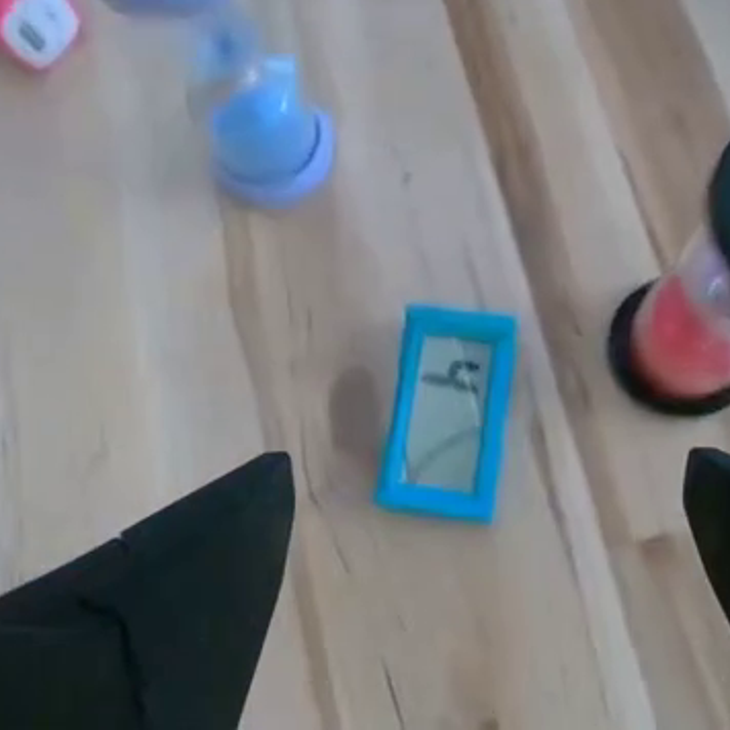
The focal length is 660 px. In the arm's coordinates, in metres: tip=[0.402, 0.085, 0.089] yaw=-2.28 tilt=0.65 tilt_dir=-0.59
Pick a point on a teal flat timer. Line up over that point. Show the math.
Teal flat timer: pixel (445, 437)
Spot straight below the gripper: (506, 511)
Error right in the image ≈ -0.018 m
Error up in the image ≈ 0.020 m
Image right, in the arm's axes = (cos(yaw), sin(yaw)) = (cos(-2.28), sin(-2.28)) = (-0.651, -0.759)
Image up, in the arm's axes = (-sin(yaw), cos(yaw)) = (0.759, -0.651)
Move = error right × image right + error up × image up = -0.018 × (-0.651, -0.759) + 0.020 × (0.759, -0.651) = (0.027, 0.001) m
New position = tip + move = (0.402, 0.085) + (0.027, 0.001) = (0.429, 0.086) m
Distance to move = √(0.027² + 0.001²) = 0.027 m
Lined up to begin with (within 0.02 m)? 0.027 ≥ 0.02, so no
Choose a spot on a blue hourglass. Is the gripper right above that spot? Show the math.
Blue hourglass: pixel (265, 124)
Spot straight below the gripper: (506, 511)
Error right in the image ≈ -0.072 m
Error up in the image ≈ 0.116 m
Image right, in the arm's axes = (cos(yaw), sin(yaw)) = (cos(-2.28), sin(-2.28)) = (-0.651, -0.759)
Image up, in the arm's axes = (-sin(yaw), cos(yaw)) = (0.759, -0.651)
Move = error right × image right + error up × image up = -0.072 × (-0.651, -0.759) + 0.116 × (0.759, -0.651) = (0.135, -0.021) m
New position = tip + move = (0.402, 0.085) + (0.135, -0.021) = (0.537, 0.064) m
Distance to move = √(0.135² + (-0.021)²) = 0.137 m
Lined up (within 0.02 m)? 0.137 ≥ 0.02, so no
